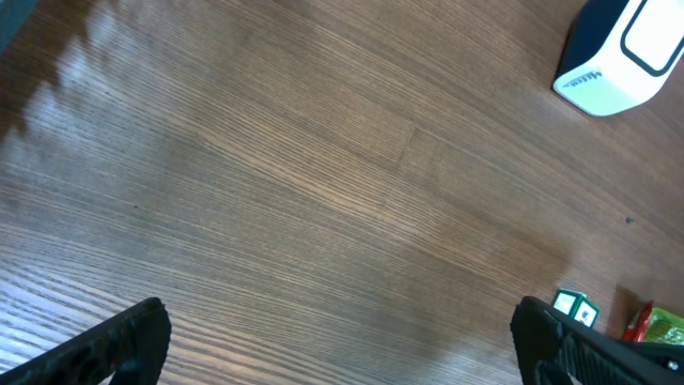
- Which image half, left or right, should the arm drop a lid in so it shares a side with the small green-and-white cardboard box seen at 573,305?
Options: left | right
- right
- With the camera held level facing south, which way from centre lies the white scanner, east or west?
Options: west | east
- west
